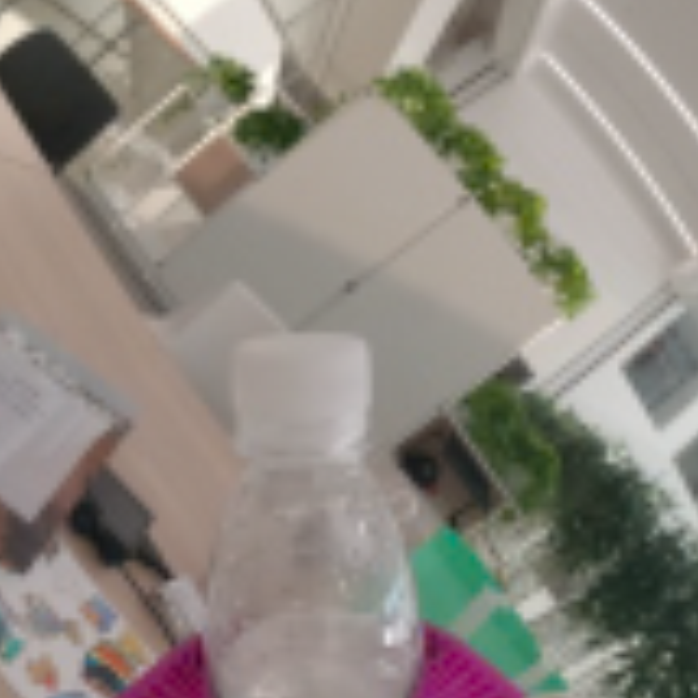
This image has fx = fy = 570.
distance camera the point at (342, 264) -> 2.77 metres
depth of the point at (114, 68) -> 3.84 metres
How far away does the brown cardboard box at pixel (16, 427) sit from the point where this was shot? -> 0.43 metres
